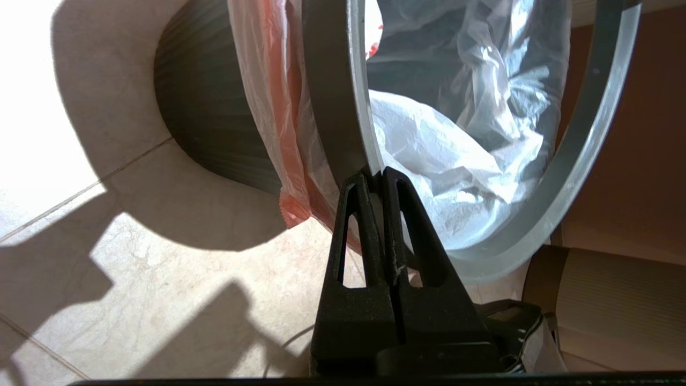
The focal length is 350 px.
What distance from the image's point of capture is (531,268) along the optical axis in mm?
1196

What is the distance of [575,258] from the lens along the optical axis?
1.12m

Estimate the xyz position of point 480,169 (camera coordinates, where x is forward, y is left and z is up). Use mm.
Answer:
(206, -83, 16)

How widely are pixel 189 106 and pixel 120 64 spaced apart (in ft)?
0.27

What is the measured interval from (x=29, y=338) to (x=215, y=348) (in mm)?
174

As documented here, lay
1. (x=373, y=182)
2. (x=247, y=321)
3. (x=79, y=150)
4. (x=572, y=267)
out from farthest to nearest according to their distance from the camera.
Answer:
(x=572, y=267), (x=247, y=321), (x=79, y=150), (x=373, y=182)

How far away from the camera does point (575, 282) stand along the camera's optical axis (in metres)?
1.09

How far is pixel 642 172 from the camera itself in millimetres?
925

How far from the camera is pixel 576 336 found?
1.05 meters

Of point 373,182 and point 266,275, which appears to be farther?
point 266,275

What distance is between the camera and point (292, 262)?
473mm

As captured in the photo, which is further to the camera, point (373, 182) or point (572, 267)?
point (572, 267)

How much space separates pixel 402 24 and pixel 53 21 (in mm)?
271

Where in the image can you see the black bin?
[209,124]

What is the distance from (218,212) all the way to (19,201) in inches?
6.49

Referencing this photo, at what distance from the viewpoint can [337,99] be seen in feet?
0.37

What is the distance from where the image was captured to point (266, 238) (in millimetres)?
440

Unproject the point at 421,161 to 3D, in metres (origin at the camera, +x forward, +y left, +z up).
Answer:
(0.184, -0.043, 0.018)
